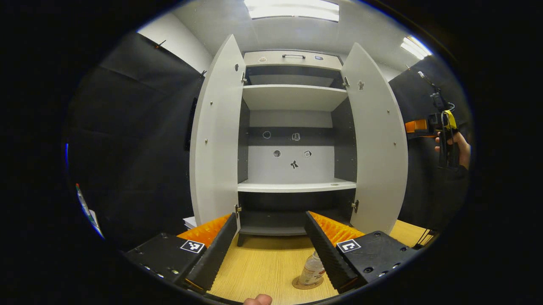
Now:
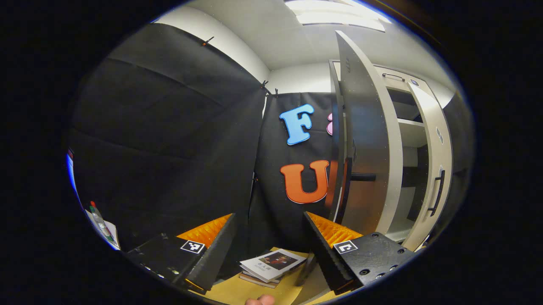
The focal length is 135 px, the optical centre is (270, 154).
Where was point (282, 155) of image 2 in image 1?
hidden
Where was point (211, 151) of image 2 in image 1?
[157, 131]
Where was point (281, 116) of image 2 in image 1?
hidden
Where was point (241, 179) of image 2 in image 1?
[183, 154]
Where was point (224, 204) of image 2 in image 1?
[168, 175]
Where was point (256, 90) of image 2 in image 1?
[196, 79]
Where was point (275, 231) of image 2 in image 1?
hidden
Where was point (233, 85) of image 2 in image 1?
[175, 77]
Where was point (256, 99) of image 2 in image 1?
[195, 86]
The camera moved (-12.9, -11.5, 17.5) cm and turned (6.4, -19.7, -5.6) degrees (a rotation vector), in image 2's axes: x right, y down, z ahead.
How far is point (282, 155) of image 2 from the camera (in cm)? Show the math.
Same point in image 1: hidden, so can't triangulate
Depth ≈ 84.8 cm
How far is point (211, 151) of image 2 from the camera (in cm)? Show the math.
Same point in image 1: (157, 131)
Lens distortion: too large to triangulate
Depth ≈ 60.7 cm
